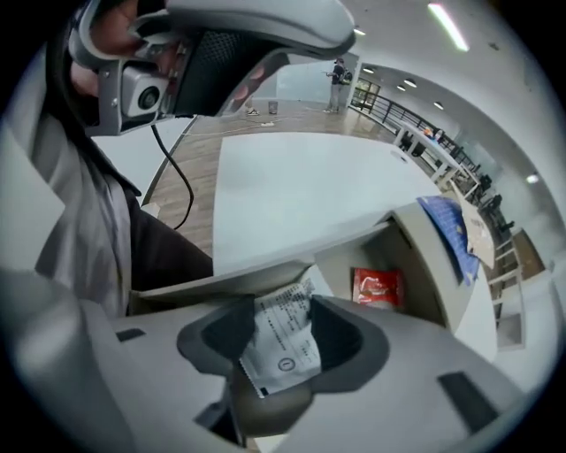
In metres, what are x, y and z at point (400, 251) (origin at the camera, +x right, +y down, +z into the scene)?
(0.103, 0.019, 0.096)

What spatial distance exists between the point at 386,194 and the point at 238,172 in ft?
0.859

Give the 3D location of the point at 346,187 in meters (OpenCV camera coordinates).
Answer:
(0.101, -0.070, 0.201)

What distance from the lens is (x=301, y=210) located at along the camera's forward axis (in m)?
0.168

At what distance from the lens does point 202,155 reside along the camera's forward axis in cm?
149.9

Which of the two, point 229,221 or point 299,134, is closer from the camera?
point 229,221

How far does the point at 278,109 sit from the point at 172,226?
367.6 centimetres

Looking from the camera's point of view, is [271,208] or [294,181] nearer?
[271,208]

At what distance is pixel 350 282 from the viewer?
0.409 feet

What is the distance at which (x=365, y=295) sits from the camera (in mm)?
110

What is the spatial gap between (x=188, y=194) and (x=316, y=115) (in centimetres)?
345.3

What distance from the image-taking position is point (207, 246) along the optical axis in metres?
0.912

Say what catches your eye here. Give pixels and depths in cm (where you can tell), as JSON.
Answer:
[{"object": "box", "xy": [420, 257]}, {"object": "red packet", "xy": [378, 287], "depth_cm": 10.9}]

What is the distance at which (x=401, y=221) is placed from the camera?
0.275 feet

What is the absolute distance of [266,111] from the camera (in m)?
2.622

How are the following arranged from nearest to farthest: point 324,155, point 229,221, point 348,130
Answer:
point 229,221 < point 324,155 < point 348,130

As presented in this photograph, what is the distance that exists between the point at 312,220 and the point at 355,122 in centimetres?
447.5

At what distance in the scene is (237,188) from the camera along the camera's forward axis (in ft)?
0.584
